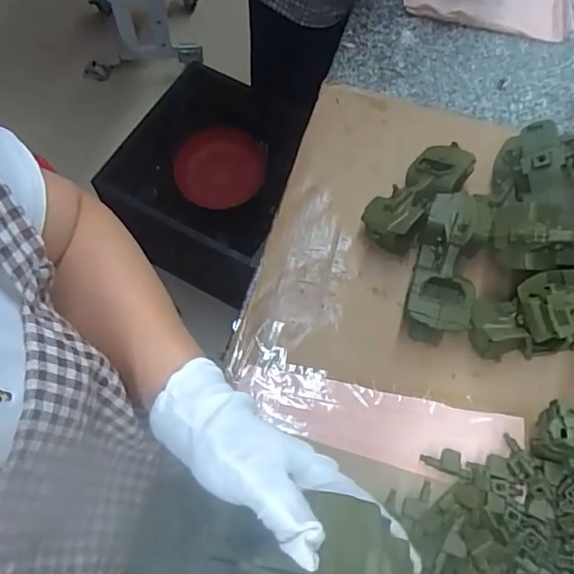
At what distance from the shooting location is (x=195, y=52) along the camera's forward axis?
1470 mm

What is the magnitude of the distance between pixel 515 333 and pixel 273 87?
2.713 feet

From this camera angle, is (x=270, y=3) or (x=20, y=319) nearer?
(x=20, y=319)

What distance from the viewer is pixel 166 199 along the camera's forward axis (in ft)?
4.435

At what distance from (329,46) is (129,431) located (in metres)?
0.974

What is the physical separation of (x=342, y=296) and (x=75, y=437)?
1.526 ft

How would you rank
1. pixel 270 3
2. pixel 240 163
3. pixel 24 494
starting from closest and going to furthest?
1. pixel 24 494
2. pixel 270 3
3. pixel 240 163

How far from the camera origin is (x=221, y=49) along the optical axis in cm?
160.0

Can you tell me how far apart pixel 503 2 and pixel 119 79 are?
1.115m

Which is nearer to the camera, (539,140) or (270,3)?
(539,140)

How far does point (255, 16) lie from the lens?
106.2cm

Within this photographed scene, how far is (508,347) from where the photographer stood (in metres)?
0.649

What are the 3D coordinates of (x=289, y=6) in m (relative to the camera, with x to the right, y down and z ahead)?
(0.005, -0.542, 1.028)

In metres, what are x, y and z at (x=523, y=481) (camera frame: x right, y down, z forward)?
(0.274, 0.225, 0.618)

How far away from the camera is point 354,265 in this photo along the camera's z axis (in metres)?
0.719

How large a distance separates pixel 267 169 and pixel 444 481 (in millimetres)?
1127

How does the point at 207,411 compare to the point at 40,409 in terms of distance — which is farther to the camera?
the point at 207,411

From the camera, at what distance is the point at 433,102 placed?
0.850 metres

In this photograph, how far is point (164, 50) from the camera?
1437 mm

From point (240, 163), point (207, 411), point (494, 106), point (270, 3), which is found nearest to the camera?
point (207, 411)

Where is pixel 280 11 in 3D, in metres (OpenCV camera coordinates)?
(-0.013, -0.540, 1.042)

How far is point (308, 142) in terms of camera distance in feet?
2.627

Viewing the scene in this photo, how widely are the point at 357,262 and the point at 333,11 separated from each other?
58.2cm
